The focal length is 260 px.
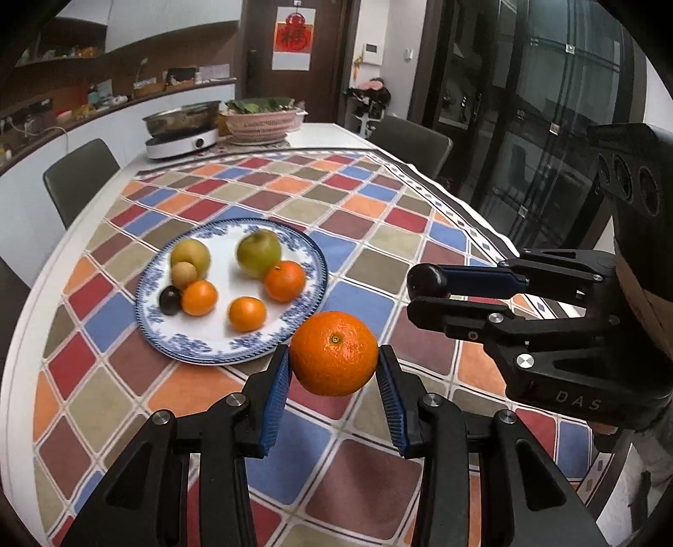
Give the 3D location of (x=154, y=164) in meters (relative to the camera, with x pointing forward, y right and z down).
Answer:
(0.562, -0.528, -0.358)

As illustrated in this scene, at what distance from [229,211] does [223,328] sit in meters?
0.23

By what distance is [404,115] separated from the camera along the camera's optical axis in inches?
63.86

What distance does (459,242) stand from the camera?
383mm

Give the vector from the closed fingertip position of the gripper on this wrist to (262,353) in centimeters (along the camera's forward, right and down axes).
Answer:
(6.8, -5.7, 1.9)

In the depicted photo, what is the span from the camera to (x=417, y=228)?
1.294 ft

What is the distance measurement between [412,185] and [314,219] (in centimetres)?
29.5

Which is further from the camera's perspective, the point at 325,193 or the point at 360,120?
the point at 360,120

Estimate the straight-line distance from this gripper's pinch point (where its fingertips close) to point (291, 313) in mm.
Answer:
111

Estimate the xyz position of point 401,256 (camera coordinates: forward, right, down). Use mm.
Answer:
(333, 89, -39)

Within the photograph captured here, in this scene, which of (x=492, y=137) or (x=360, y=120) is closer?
(x=492, y=137)

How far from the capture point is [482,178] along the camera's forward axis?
126.6 cm

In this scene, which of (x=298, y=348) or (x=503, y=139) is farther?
(x=503, y=139)

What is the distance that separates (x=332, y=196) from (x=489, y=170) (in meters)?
1.29

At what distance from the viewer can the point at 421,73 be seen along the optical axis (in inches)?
51.32

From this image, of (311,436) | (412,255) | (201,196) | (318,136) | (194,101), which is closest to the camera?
(311,436)

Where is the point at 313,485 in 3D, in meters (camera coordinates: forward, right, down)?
(0.140, -0.014, 0.138)

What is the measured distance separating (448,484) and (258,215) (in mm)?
388

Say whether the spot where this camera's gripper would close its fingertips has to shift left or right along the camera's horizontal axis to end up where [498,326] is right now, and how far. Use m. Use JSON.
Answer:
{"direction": "right", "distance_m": 0.070}

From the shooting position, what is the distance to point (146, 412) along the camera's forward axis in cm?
15.3

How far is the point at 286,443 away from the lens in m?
0.16

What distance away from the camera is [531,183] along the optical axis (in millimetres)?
964

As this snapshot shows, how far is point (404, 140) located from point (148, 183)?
0.76 metres

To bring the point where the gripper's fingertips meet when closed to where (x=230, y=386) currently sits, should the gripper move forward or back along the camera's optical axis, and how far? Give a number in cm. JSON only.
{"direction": "forward", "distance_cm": 5.6}

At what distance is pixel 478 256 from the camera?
0.36 metres

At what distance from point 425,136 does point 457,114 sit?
2.10 meters

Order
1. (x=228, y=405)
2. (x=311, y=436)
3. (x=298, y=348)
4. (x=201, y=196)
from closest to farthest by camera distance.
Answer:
(x=228, y=405)
(x=298, y=348)
(x=311, y=436)
(x=201, y=196)
